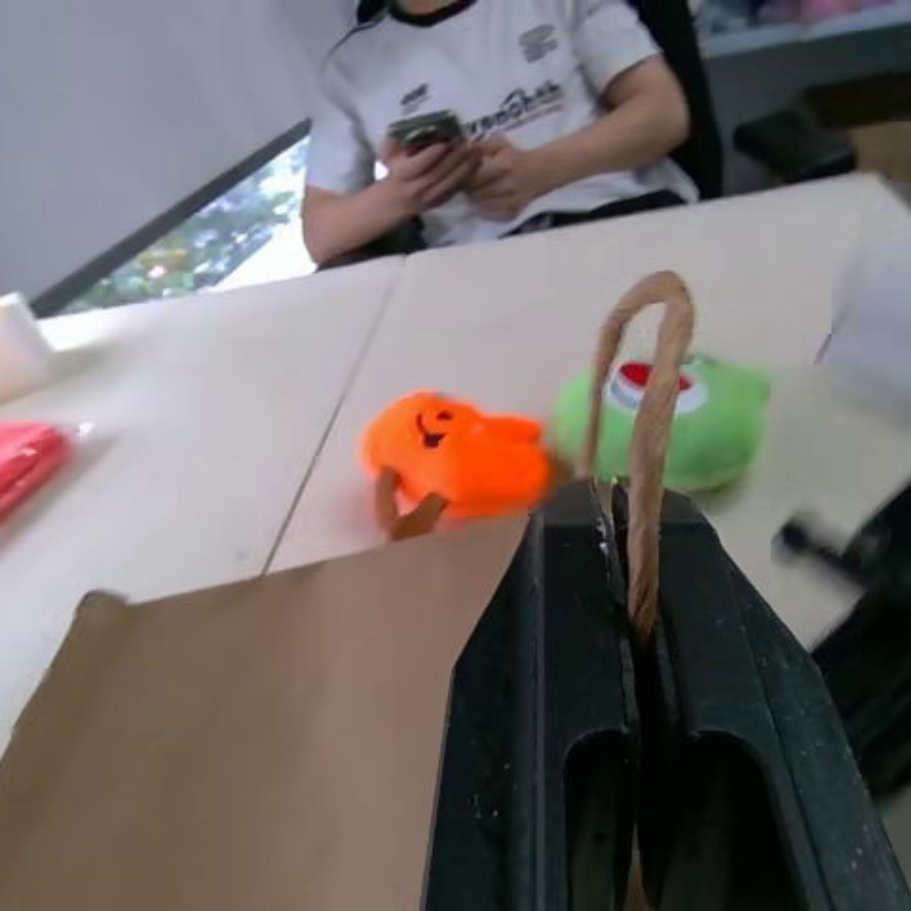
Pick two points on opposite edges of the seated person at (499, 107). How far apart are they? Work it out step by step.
Physical size ≈ 52.6 cm
Edge pixels: (310, 139), (677, 78)
Size in pixels = √((677 - 310)² + (139 - 78)²) = 372 px
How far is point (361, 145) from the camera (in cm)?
107.2
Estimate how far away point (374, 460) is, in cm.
36.3
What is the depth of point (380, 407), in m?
0.480
